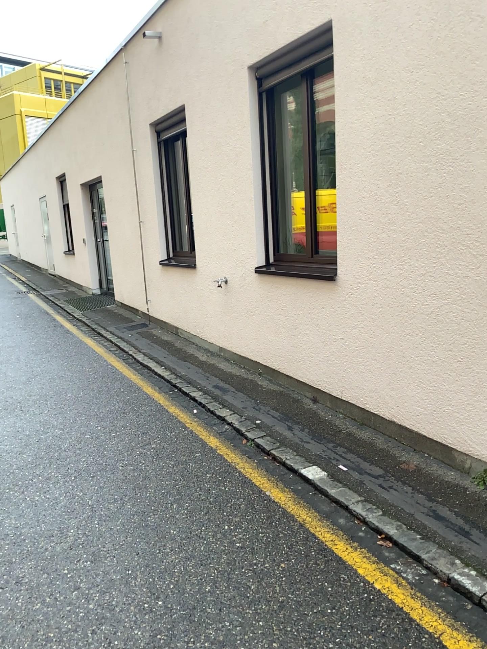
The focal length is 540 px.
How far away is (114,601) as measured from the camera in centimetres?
222

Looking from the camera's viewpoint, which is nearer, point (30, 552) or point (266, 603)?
point (266, 603)

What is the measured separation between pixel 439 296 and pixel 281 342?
5.99 ft

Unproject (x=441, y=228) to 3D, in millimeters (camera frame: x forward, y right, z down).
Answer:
(2992, 1104, -495)

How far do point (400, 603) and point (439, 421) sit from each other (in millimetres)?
1305

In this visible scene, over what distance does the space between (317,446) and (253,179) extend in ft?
7.81

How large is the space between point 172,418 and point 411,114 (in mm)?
2728

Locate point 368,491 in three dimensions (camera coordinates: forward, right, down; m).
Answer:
(2.99, 0.70, 0.97)

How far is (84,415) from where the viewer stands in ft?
13.9

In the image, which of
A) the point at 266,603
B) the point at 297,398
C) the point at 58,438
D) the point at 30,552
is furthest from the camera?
the point at 297,398

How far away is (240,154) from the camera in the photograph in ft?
15.5

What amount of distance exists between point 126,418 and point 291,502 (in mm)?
1736

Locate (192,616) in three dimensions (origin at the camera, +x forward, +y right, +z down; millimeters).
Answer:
(2139, -197, 1186)

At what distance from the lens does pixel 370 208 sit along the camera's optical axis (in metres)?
3.48

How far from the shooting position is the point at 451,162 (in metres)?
2.87

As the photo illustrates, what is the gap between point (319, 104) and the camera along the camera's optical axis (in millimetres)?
4270

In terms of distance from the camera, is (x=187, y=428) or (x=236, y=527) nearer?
(x=236, y=527)

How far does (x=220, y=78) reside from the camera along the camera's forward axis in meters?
4.91

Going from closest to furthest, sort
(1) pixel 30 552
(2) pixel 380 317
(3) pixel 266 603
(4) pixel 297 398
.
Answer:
(3) pixel 266 603
(1) pixel 30 552
(2) pixel 380 317
(4) pixel 297 398

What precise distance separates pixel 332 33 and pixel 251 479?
9.65 ft

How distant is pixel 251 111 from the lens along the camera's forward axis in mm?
4625

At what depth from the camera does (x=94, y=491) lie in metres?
3.11

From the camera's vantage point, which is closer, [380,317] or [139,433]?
[380,317]
